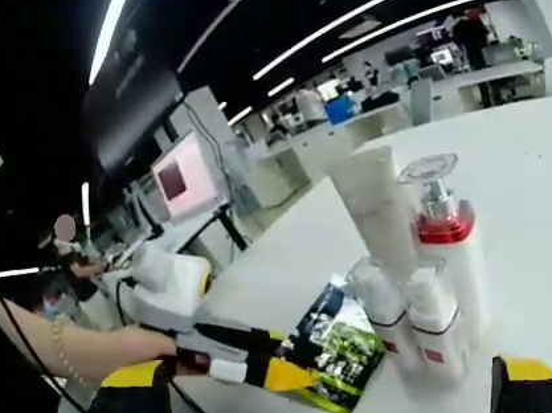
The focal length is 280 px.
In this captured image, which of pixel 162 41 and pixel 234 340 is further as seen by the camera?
pixel 162 41

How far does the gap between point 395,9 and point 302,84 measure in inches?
93.91

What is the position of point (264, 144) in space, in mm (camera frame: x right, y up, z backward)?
(-196, 921, -4160)

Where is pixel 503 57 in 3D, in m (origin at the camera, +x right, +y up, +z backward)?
(2.677, 2.050, -2.301)

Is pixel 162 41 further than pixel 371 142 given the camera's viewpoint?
No

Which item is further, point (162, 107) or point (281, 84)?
point (281, 84)

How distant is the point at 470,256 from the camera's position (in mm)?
150

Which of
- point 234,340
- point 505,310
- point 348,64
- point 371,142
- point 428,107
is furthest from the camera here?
point 348,64

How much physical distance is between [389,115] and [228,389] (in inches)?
117.89

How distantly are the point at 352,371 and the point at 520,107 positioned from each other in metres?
0.98

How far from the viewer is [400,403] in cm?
17.7

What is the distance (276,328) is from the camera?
38.0cm

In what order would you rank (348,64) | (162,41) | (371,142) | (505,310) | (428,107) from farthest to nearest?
(348,64), (428,107), (371,142), (162,41), (505,310)

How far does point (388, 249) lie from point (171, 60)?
687 mm

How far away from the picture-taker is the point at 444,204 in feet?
0.50

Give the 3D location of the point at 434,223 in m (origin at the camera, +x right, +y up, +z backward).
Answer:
(0.102, -0.009, -0.161)

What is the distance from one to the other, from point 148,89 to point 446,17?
17.177 ft

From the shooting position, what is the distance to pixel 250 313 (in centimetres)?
45.8

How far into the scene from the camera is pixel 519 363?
0.197ft

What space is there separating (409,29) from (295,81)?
2.45 m

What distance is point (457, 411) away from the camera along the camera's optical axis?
13.8 centimetres

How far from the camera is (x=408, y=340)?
172 mm

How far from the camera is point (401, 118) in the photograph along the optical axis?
264.3cm
